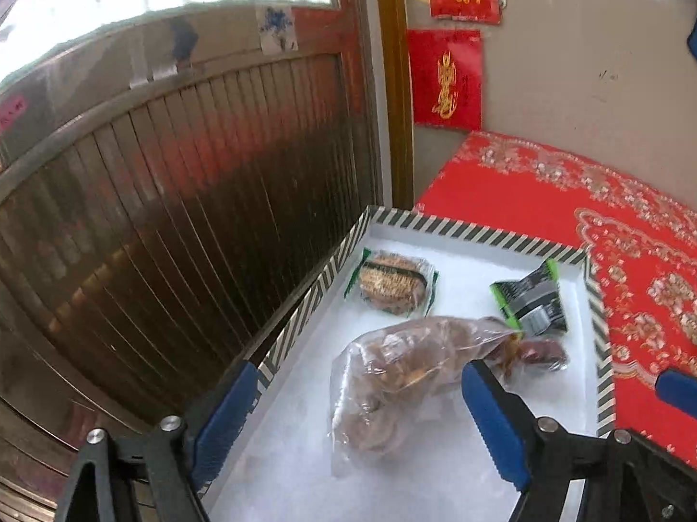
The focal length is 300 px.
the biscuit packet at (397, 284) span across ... 67 mm
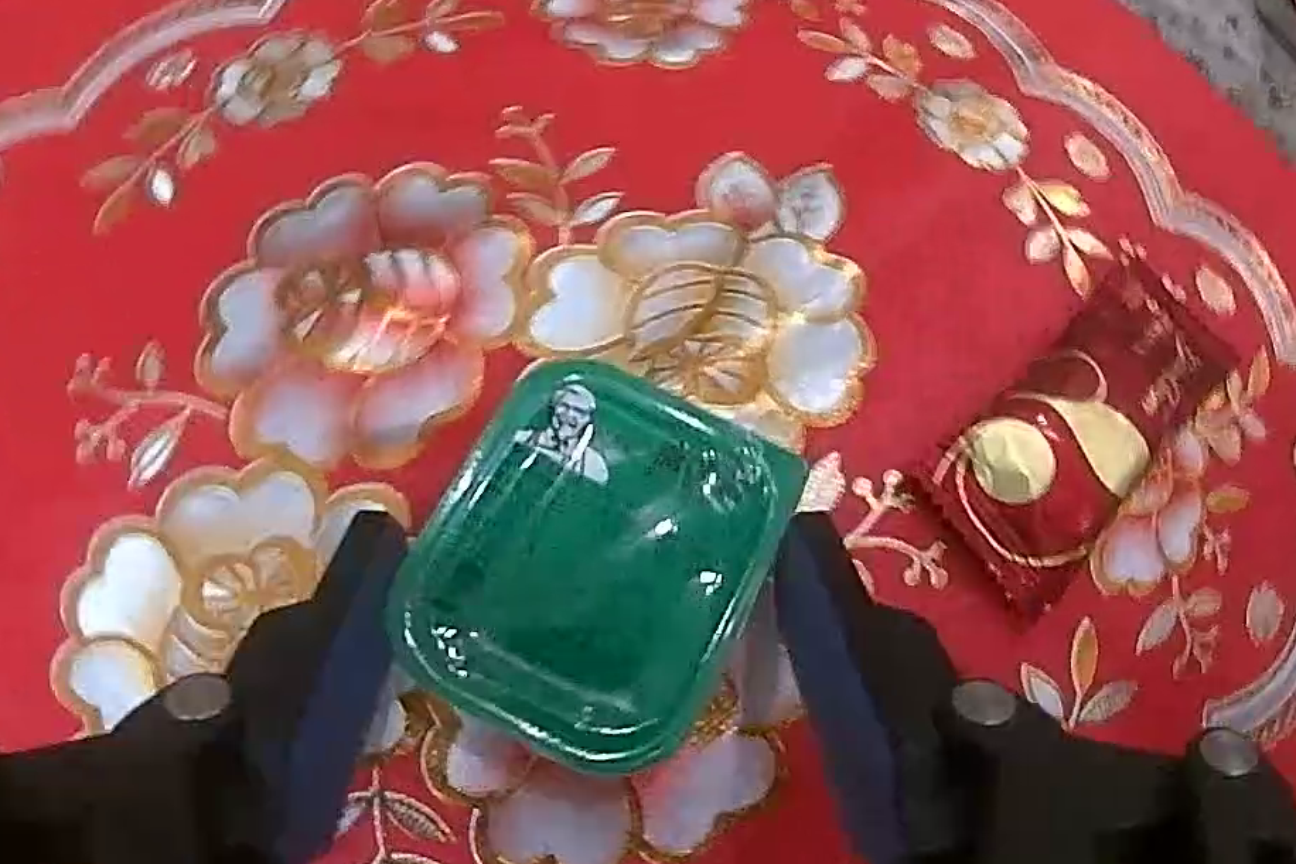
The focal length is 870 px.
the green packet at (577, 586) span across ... 43 mm
